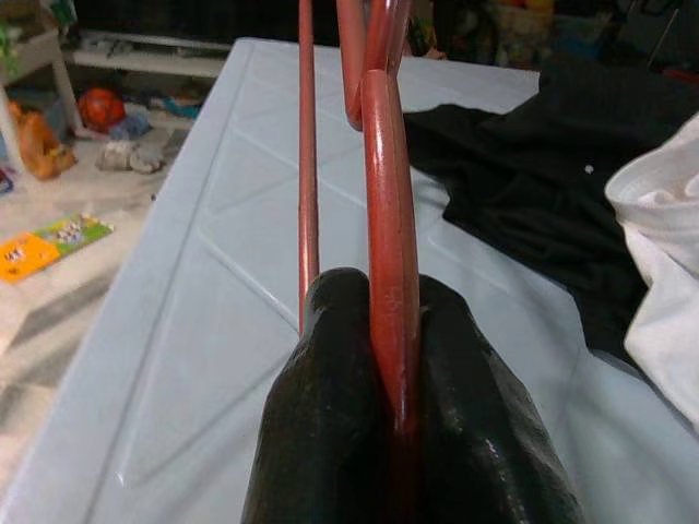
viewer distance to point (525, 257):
269 millimetres
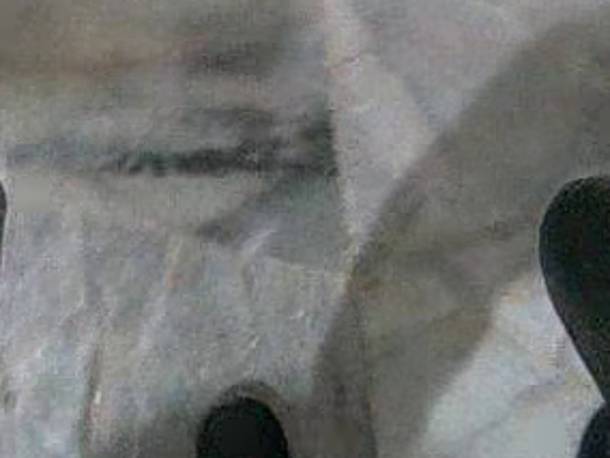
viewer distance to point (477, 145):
712 millimetres
